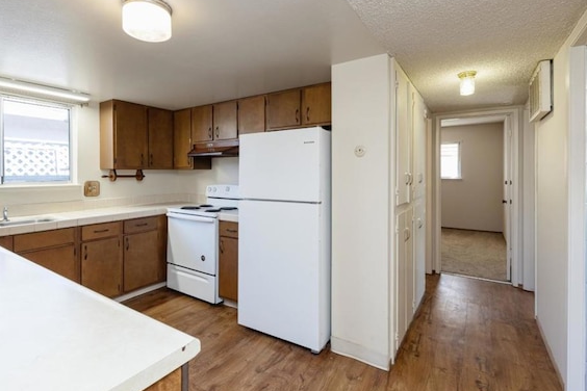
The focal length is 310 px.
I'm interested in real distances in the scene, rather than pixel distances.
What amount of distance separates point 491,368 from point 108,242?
10.6 ft

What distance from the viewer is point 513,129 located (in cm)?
361

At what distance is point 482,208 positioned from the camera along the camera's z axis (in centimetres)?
671

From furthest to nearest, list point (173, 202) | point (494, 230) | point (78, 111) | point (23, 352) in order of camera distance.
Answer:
point (494, 230) > point (173, 202) > point (78, 111) > point (23, 352)

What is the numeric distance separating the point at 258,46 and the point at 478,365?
8.38 ft

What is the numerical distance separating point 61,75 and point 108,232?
1404 millimetres

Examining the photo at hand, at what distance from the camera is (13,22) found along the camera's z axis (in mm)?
1555

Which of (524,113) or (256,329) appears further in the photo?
(524,113)

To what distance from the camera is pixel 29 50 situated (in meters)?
1.90

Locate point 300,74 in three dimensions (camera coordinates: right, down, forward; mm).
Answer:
(49, -959, 2434)

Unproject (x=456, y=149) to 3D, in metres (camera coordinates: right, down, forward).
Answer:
(3.54, -1.01, 6.91)

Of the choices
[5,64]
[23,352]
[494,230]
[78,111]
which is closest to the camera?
[23,352]

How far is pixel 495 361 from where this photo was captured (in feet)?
7.24

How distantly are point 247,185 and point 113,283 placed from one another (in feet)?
5.53

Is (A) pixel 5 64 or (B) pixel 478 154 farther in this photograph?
(B) pixel 478 154

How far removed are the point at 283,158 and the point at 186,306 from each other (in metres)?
1.81

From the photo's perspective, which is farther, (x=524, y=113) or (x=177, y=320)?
(x=524, y=113)

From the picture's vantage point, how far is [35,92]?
275 centimetres

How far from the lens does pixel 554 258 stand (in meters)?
2.11

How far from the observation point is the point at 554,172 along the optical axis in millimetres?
2104

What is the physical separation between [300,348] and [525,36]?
2.47 metres

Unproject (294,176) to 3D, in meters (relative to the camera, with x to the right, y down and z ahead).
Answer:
(0.00, -0.14, 2.26)

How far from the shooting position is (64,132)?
3129 millimetres
